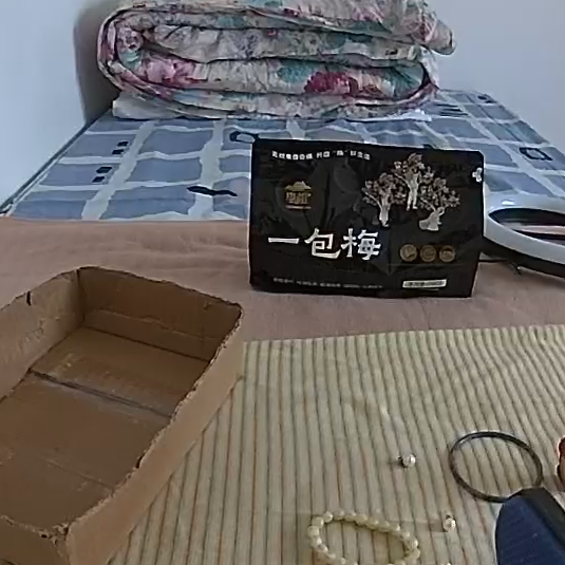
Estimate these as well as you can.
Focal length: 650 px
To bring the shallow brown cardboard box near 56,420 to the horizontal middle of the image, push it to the right.
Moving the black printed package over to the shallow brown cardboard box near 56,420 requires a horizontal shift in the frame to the left.
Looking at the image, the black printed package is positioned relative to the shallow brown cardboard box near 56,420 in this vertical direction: up.
